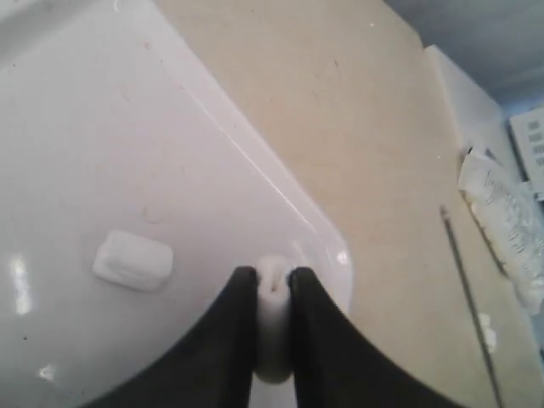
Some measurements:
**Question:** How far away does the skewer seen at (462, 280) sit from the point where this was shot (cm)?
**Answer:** Looks like 55.2 cm.

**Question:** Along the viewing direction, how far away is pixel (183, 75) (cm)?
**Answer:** Approximately 24.0 cm.

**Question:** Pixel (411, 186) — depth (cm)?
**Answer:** 51.3 cm.

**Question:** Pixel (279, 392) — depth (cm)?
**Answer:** About 22.9 cm from the camera.

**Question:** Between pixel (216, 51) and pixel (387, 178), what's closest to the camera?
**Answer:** It's pixel (216, 51).

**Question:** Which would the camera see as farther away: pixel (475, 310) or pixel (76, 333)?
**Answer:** It's pixel (475, 310).

